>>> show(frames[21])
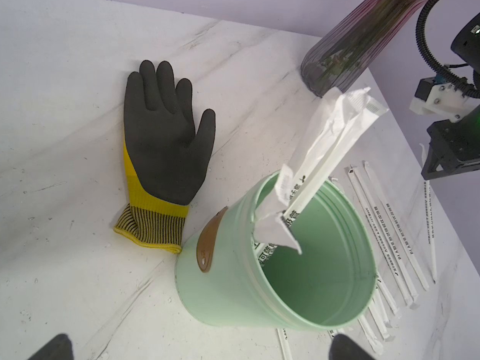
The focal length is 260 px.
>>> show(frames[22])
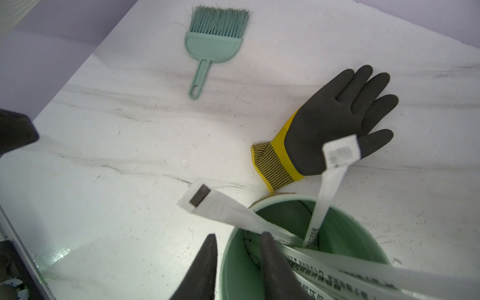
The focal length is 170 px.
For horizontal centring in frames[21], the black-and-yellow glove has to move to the right.
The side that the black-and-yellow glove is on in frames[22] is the right.
